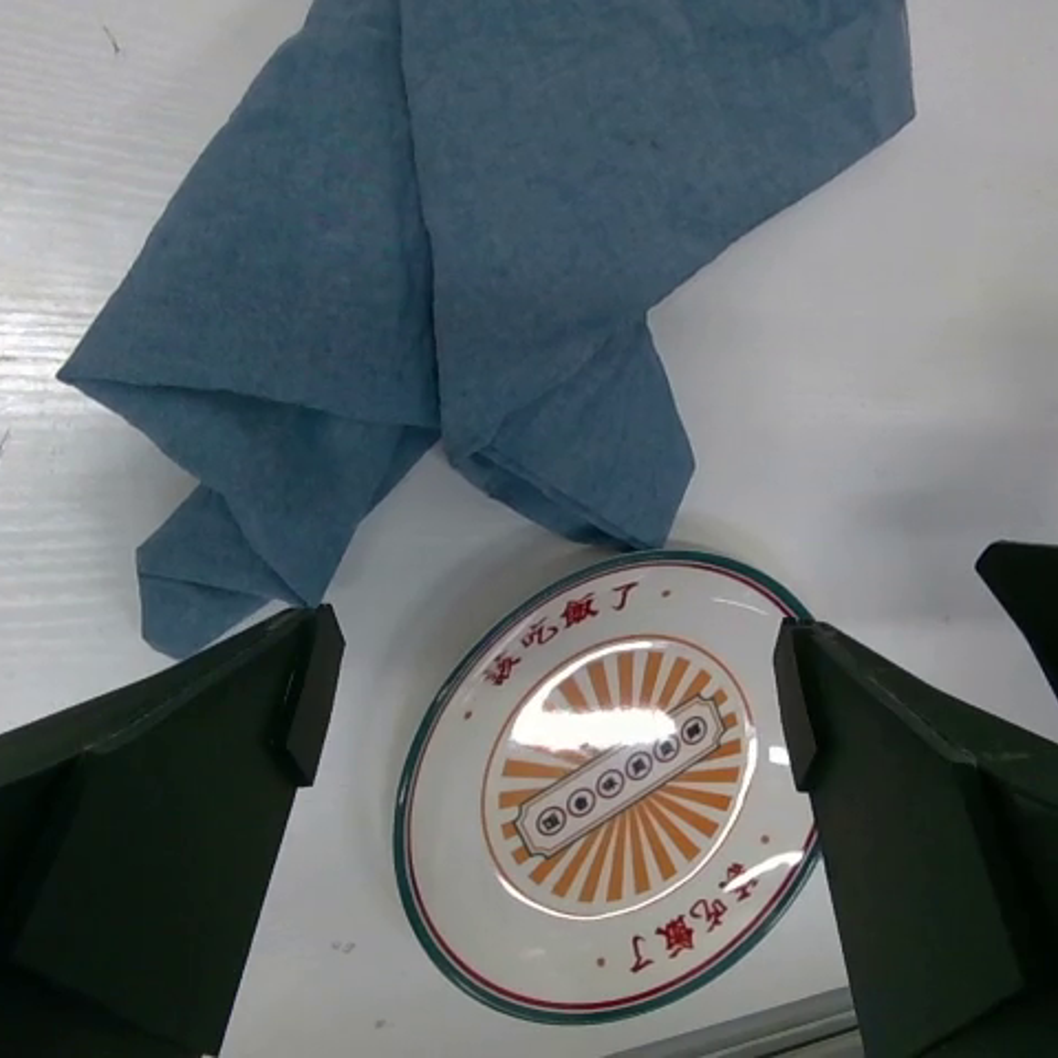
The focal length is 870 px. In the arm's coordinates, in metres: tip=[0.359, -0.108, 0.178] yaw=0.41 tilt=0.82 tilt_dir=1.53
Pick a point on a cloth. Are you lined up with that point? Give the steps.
Cloth: at (426, 236)
Where the gripper would land if lowered vertically: (371, 511)
Offset right in the image ≈ 0.011 m
Offset up in the image ≈ 0.086 m
Image right, in the arm's axes = (cos(yaw), sin(yaw)) = (cos(0.41), sin(0.41)) = (0.917, 0.399)
Image up, in the arm's axes = (-sin(yaw), cos(yaw)) = (-0.399, 0.917)
Move = offset right × image right + offset up × image up = 0.011 × (0.917, 0.399) + 0.086 × (-0.399, 0.917) = (-0.024, 0.083) m
Target = tip + move = (0.359, -0.108) + (-0.024, 0.083) = (0.335, -0.025) m
Distance to move = √((-0.024)² + 0.083²) = 0.086 m
Lined up (within 0.02 m)? 0.086 ≥ 0.02, so no
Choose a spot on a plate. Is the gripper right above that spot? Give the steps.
Plate: at (602, 825)
Where the gripper would land if lowered vertically: (371, 511)
Offset right in the image ≈ 0.090 m
Offset up in the image ≈ -0.135 m
Image right, in the arm's axes = (cos(yaw), sin(yaw)) = (cos(0.41), sin(0.41)) = (0.917, 0.399)
Image up, in the arm's axes = (-sin(yaw), cos(yaw)) = (-0.399, 0.917)
Move = offset right × image right + offset up × image up = 0.090 × (0.917, 0.399) + (-0.135) × (-0.399, 0.917) = (0.136, -0.088) m
Target = tip + move = (0.359, -0.108) + (0.136, -0.088) = (0.495, -0.196) m
Distance to move = √(0.136² + (-0.088)²) = 0.162 m
Lined up (within 0.02 m)? 0.162 ≥ 0.02, so no
